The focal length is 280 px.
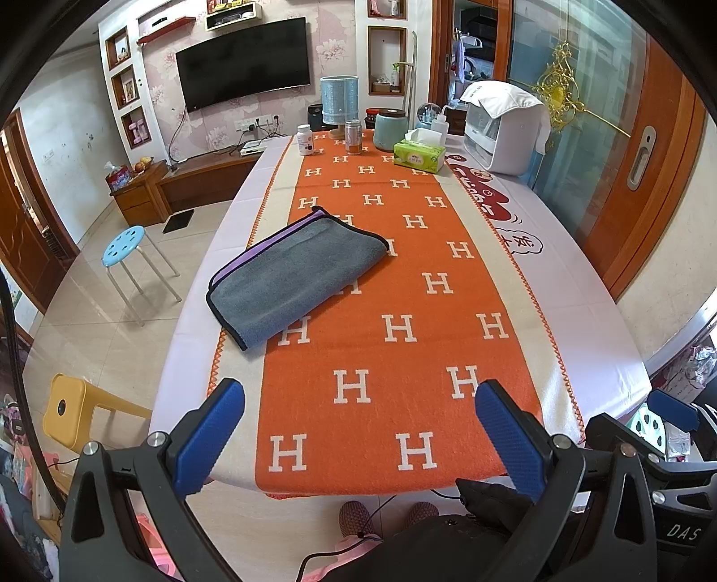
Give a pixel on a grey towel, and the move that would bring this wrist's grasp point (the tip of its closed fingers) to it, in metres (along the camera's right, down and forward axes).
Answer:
(294, 276), offset (-0.103, -0.080, 0.316)

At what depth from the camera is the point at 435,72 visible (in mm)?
1220

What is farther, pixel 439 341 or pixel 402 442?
pixel 439 341

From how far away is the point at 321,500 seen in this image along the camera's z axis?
2.668ft

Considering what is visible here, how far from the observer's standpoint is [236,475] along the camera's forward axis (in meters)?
0.263

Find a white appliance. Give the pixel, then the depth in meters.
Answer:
[506,130], 0.595 meters

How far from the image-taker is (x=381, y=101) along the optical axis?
1775 mm

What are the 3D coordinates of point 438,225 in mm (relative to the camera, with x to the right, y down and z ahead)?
(170, -162, 545)

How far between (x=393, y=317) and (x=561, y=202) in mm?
754

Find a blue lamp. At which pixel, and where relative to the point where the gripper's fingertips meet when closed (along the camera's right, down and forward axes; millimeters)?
(339, 101), offset (-61, -733, 637)

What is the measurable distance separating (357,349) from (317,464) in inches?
6.37

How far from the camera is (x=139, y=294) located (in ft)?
4.810

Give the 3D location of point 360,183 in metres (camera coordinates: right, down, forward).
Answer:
(0.011, -0.308, 0.664)

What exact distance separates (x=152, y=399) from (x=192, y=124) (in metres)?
2.252

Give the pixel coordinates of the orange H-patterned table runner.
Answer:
(403, 313)

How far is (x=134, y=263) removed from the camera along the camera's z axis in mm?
1671

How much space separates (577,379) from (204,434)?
47.4 centimetres

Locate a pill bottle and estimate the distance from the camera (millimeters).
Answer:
(306,139), 760 millimeters

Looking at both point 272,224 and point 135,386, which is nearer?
point 272,224

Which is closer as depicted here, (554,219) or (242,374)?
(242,374)

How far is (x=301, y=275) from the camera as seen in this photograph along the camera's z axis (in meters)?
0.447

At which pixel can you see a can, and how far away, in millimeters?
[353,136], 745 millimeters

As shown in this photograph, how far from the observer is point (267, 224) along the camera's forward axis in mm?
561
